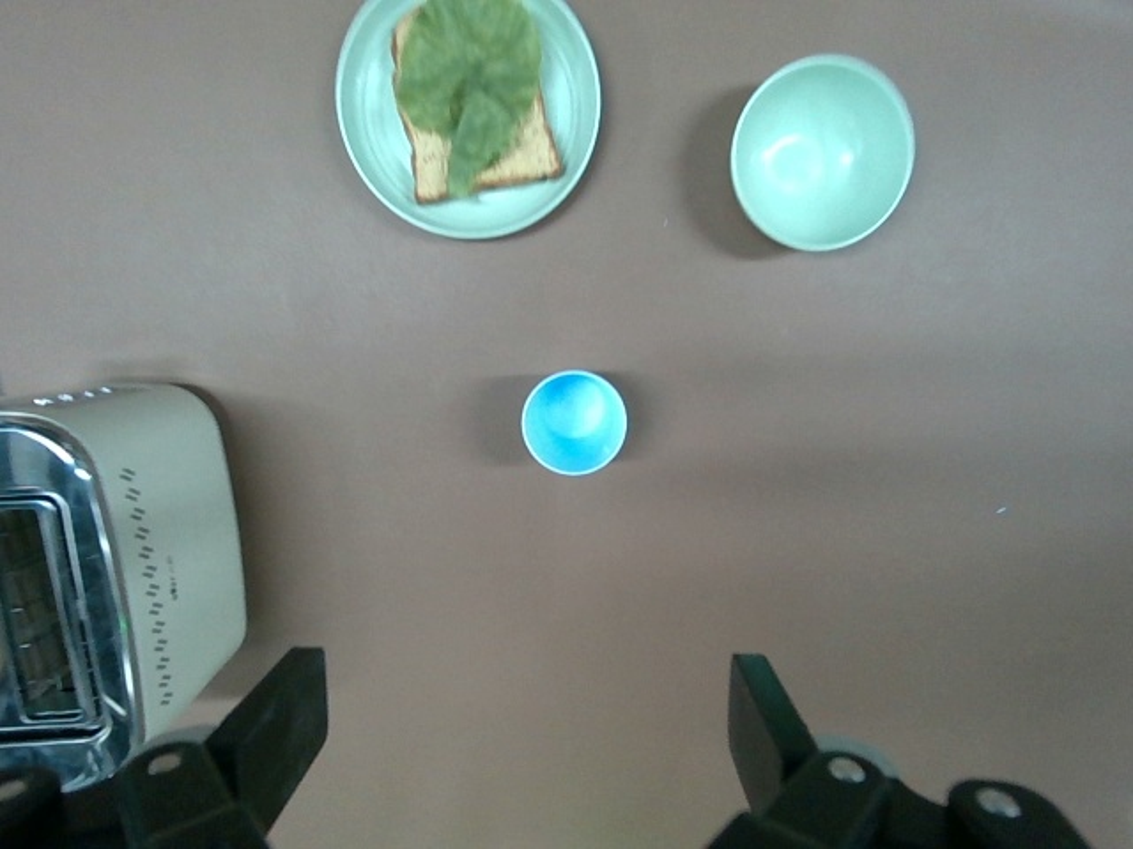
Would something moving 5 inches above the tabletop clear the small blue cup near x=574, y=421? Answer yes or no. yes
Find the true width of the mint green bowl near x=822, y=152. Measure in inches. 5.3 inches
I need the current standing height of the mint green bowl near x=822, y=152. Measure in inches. 1.7 inches
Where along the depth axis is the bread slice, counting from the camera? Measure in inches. 20.5 inches
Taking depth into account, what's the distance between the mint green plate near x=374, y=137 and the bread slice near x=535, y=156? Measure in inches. 4.9 inches
